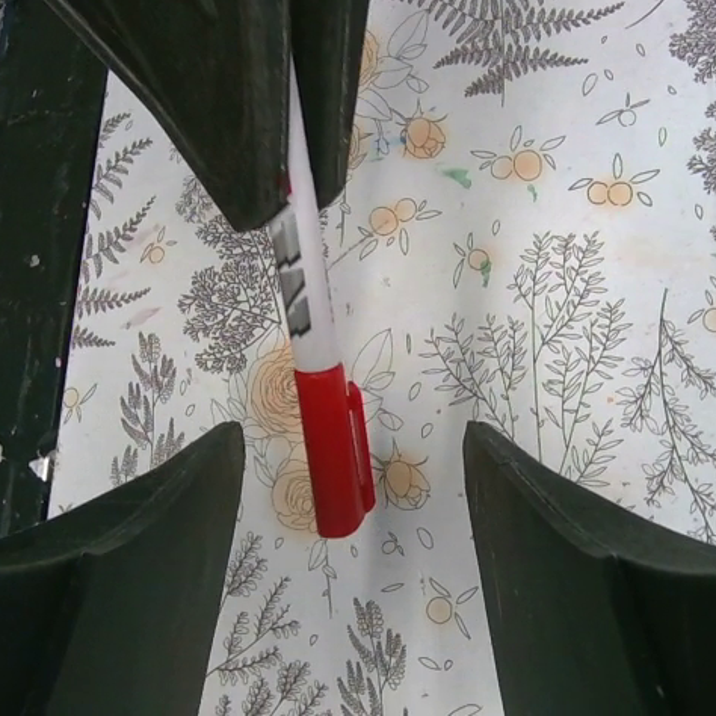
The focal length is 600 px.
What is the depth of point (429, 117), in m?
0.246
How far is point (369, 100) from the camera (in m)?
0.253
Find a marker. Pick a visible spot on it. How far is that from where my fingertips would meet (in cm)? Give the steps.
Where the fingertips would meet: at (352, 436), depth ≈ 14.9 cm
Marker: at (333, 407), depth ≈ 12.8 cm
Ahead = object depth − fingertip depth = 12.8 − 14.9 = -2.1 cm
Right of the fingertips ≈ -0.4 cm
Down from the fingertips ≈ -0.9 cm
Straight-line distance = √(ahead² + right² + down²) = √((-2.1)² + (-0.4)² + (-0.9)²) = 2.3 cm
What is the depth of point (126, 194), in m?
0.271
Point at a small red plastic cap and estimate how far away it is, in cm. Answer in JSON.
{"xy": [333, 444], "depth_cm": 13.0}
